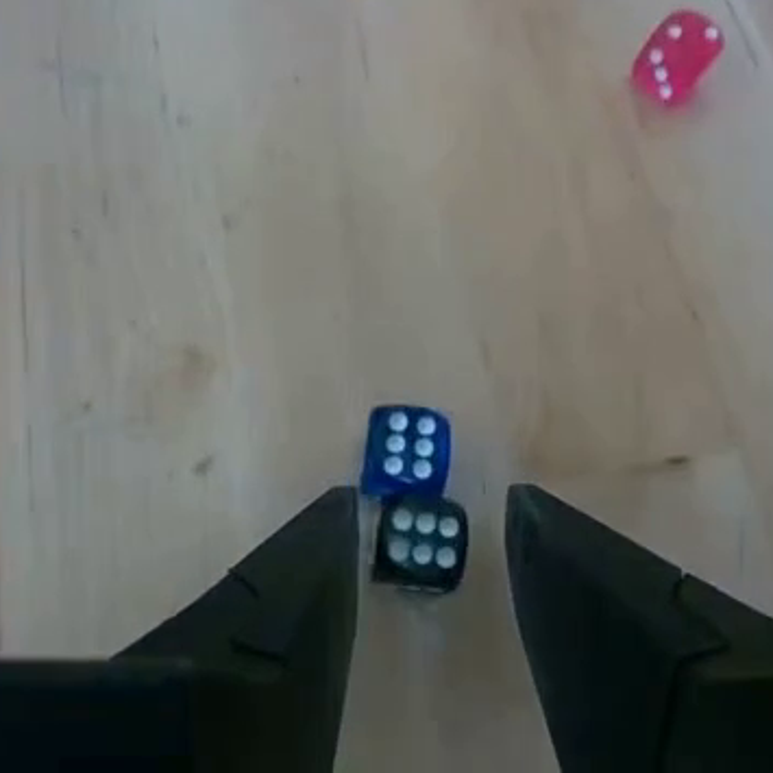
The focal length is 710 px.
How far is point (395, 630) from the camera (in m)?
0.114
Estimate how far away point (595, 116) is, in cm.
15.5
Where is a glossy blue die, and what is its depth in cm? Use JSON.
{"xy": [410, 449], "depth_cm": 11.1}
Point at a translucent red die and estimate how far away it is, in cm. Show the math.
Pixel: (673, 57)
Opposite edges: (646, 38), (705, 76)
Size in the image = sqrt((705 - 646)^2 + (76 - 38)^2) = 70 px
Actual size: about 1.5 cm
Distance from the camera = focal length * actual size / size in the image = 710 * 1.5 / 70 = 15.2 cm
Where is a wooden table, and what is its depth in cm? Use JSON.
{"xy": [109, 316], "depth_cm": 12.8}
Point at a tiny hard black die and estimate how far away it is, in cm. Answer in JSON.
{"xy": [423, 543], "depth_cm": 10.5}
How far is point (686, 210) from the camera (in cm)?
14.9
